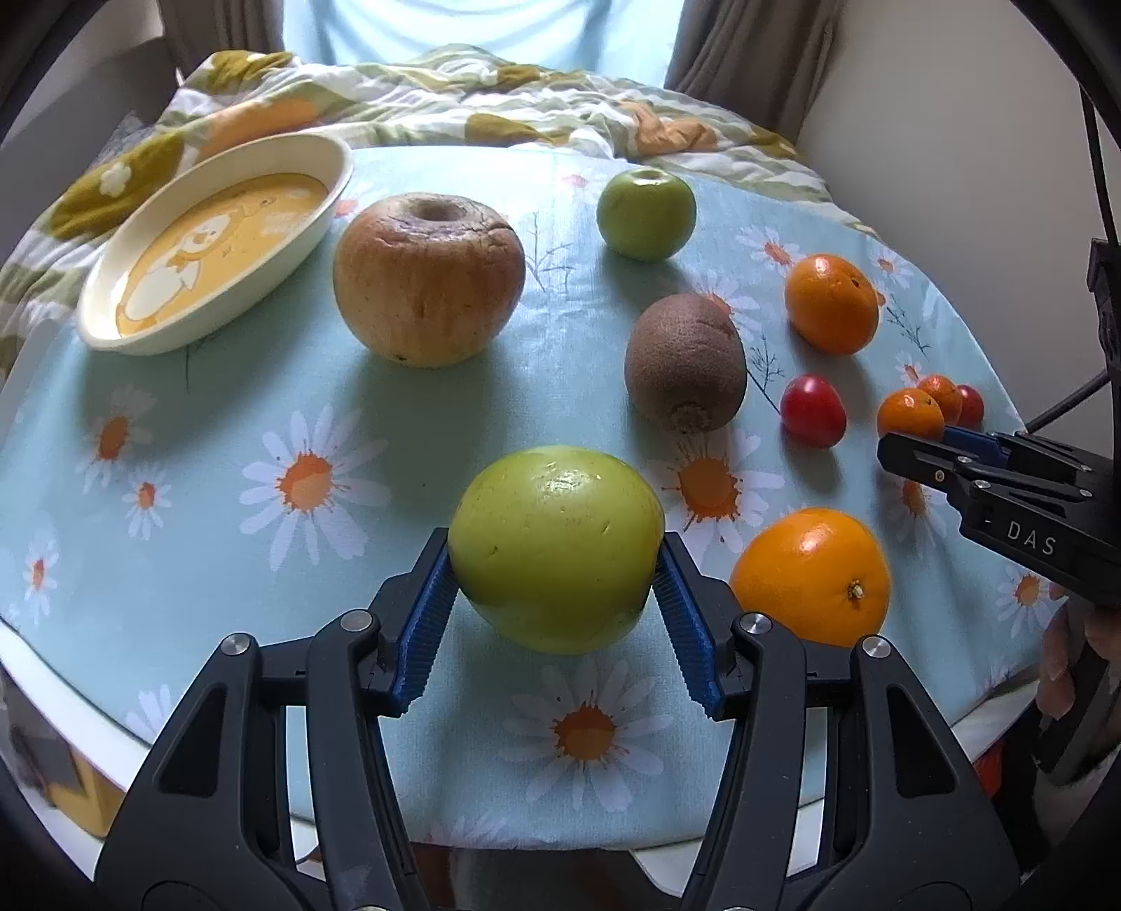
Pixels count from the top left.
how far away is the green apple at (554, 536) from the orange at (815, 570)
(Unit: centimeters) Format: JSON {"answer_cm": 8}
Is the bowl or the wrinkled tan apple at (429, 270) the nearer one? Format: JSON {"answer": "wrinkled tan apple"}
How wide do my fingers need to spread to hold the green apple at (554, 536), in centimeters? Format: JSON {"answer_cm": 5}
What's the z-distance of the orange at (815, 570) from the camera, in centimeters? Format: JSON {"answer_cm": 10}
